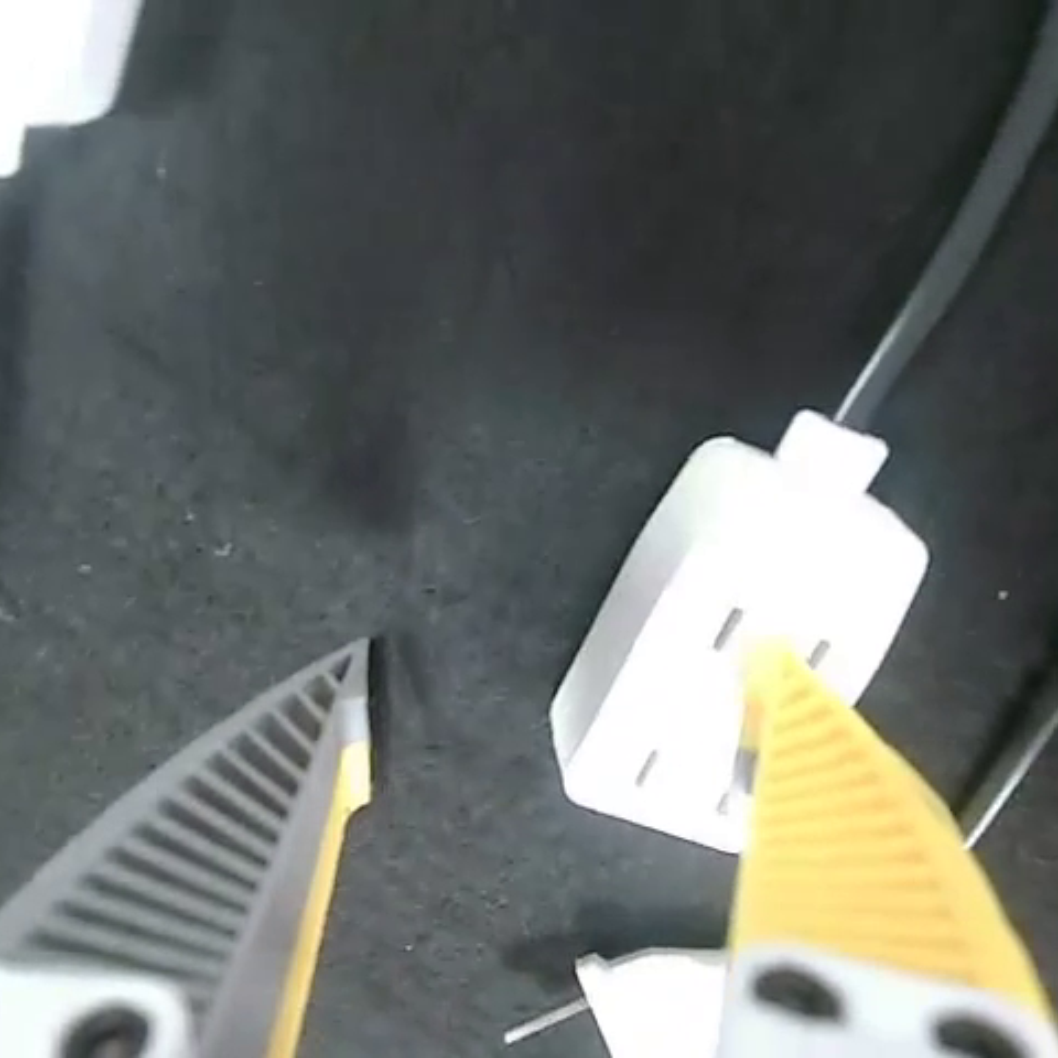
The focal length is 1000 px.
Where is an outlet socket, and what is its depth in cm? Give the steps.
Location: (702, 620)
Opposite edges: (641, 826), (849, 427)
Apparent size = √((849 − 641)² + (826 − 427)²) = 450 px
True size ≈ 5.3 cm
Distance = focal length × true size / apparent size = 1000 × 5.3 / 450 = 11.8 cm
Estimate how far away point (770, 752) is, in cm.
10.6
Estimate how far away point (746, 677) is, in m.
0.12
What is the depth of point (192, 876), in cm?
8.8
